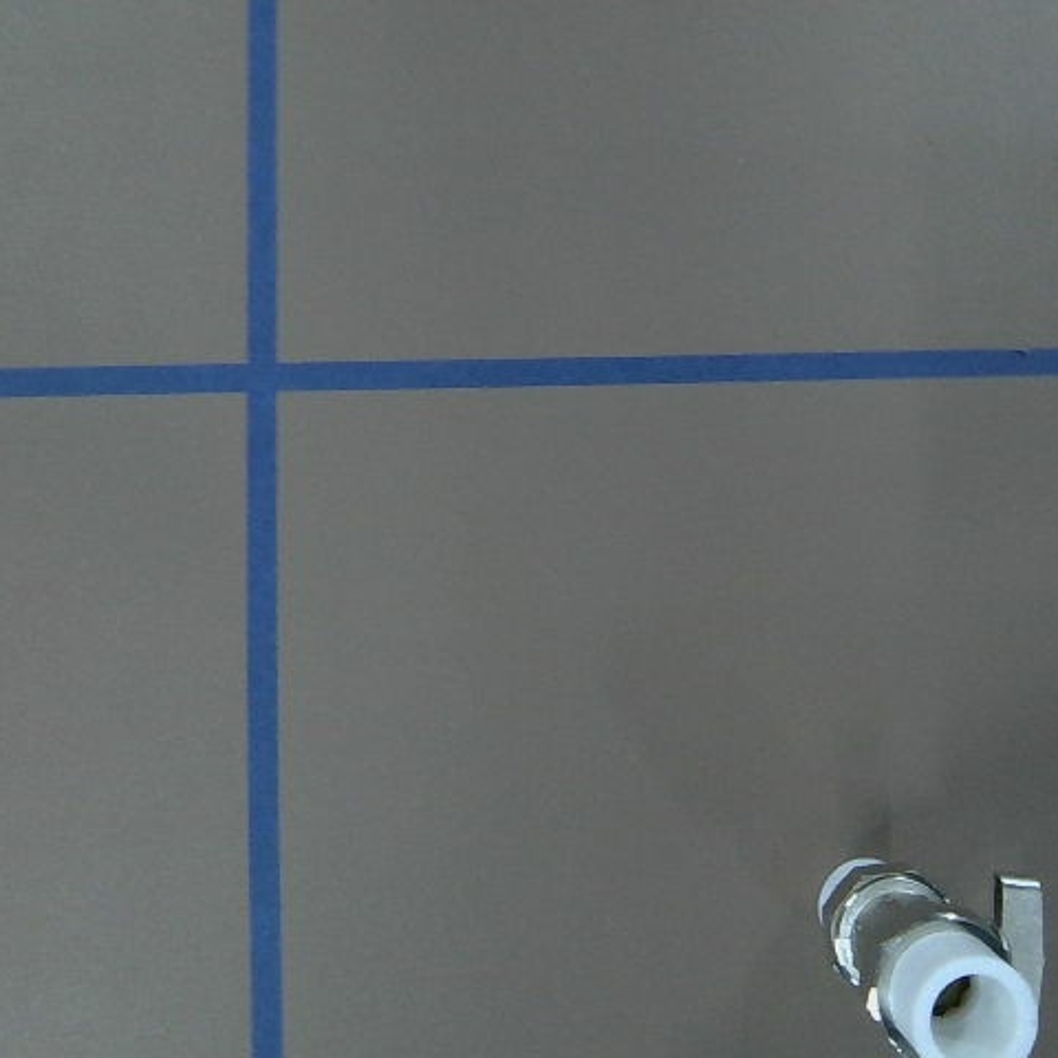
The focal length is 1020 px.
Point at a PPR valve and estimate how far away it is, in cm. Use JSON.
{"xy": [948, 979], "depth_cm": 26.6}
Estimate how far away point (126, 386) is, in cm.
35.0
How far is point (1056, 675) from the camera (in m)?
0.37
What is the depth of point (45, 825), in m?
0.34
